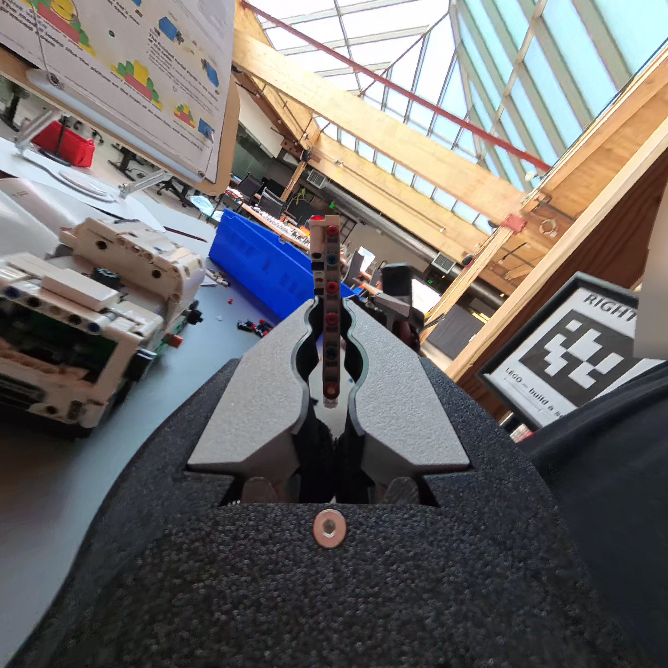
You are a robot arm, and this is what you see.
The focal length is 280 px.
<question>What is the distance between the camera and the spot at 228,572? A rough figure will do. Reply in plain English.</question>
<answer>Depth: 0.04 m.</answer>
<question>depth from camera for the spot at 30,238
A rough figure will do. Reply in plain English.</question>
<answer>Around 0.25 m.</answer>
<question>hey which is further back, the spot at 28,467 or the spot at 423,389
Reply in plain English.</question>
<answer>The spot at 28,467 is more distant.</answer>
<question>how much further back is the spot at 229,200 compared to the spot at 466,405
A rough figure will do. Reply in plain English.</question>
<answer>Looks like 2.78 m.</answer>
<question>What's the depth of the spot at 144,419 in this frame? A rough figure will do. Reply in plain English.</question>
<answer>It's roughly 0.19 m from the lens.</answer>
